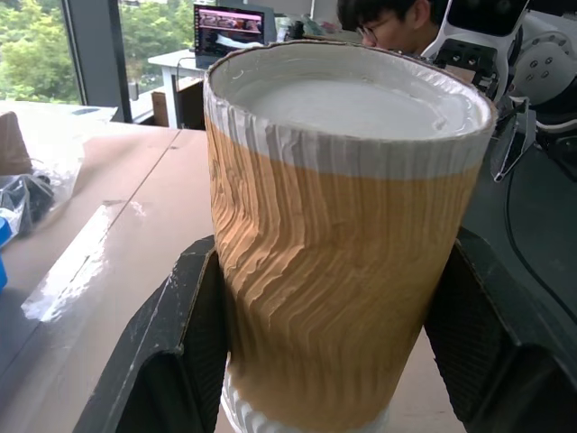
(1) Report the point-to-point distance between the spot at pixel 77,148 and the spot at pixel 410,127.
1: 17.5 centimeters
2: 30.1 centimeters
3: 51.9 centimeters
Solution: 3
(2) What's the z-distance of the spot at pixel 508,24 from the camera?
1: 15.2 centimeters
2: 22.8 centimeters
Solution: 2
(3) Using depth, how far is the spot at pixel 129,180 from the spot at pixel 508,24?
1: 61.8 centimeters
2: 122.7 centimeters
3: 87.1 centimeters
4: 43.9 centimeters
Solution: 4
